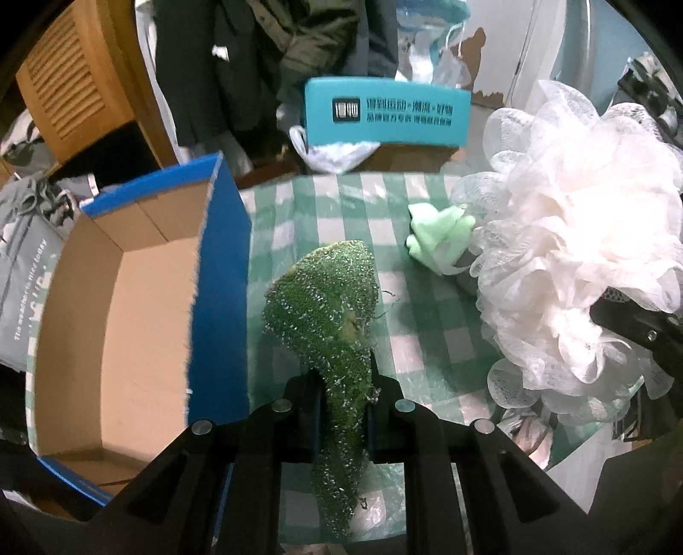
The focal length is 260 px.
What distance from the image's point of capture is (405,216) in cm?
30.4

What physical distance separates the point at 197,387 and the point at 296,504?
143 mm

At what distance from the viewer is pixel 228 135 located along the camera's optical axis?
0.631 m

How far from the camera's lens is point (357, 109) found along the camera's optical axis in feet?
1.306

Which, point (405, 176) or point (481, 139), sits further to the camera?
point (481, 139)

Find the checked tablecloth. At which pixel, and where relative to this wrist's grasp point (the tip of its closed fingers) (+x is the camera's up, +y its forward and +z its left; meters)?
(431, 333), offset (-0.011, 0.116, -0.091)

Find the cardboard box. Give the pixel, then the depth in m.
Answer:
[141,299], 0.260 m

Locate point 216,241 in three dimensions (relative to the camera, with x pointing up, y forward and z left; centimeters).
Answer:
(3.5, 18.3, 9.4)

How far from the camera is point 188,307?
0.256m

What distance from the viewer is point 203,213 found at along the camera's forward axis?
0.263 meters

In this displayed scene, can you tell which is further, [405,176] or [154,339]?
[405,176]

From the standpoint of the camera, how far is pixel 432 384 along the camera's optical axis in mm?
223

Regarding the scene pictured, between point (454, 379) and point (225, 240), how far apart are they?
245 millimetres

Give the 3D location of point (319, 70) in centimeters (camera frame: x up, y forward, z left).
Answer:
(38.0, 33.9, 3.6)

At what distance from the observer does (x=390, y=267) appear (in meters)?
0.274

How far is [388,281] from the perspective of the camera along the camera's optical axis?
10.50 inches

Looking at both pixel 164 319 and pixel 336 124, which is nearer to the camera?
pixel 164 319

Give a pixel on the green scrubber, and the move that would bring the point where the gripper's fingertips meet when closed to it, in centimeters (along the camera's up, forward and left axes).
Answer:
[331,299], offset (3.0, -3.1, 0.3)

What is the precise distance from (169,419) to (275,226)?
0.244 m

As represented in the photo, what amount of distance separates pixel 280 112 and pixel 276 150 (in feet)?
0.885
